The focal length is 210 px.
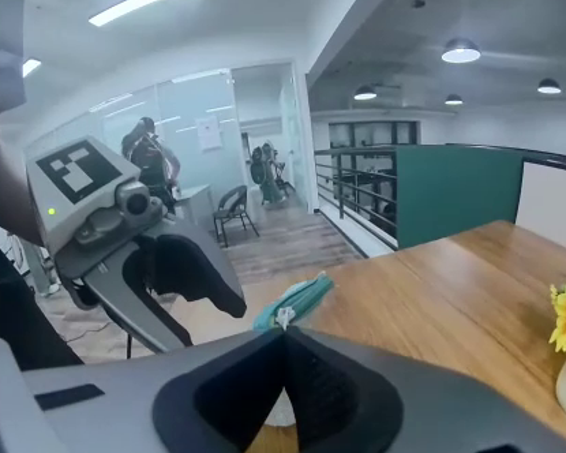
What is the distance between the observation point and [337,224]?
8.619ft

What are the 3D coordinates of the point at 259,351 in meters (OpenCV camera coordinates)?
(-0.011, 0.056, 0.084)

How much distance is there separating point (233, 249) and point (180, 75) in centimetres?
253.8

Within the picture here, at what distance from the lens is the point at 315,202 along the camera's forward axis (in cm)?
333.2

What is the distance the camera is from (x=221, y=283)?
0.16 metres

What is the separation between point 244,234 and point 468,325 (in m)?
2.83

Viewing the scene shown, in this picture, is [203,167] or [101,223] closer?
[101,223]

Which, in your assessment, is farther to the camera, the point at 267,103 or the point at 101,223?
the point at 267,103

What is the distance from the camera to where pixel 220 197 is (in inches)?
116.40

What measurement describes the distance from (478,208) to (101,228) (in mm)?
1026

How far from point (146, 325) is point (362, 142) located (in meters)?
5.25

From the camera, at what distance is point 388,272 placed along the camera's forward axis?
0.41 metres

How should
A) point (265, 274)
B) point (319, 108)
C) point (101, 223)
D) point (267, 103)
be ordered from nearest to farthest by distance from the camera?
point (101, 223) → point (265, 274) → point (267, 103) → point (319, 108)

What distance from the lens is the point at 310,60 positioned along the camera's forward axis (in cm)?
234.7

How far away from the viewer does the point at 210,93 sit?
8.268 feet

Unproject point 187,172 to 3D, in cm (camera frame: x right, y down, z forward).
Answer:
(-138.3, -78.0, 278.6)

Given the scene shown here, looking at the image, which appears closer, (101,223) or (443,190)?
(101,223)

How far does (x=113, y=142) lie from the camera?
251.0cm

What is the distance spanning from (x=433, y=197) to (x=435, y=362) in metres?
0.92

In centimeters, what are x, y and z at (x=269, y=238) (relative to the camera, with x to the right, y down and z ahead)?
(-17.9, 15.2, 268.2)

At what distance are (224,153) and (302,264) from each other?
193.8 cm

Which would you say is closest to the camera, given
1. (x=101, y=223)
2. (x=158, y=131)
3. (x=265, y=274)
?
(x=101, y=223)

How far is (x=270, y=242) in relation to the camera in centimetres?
257.4
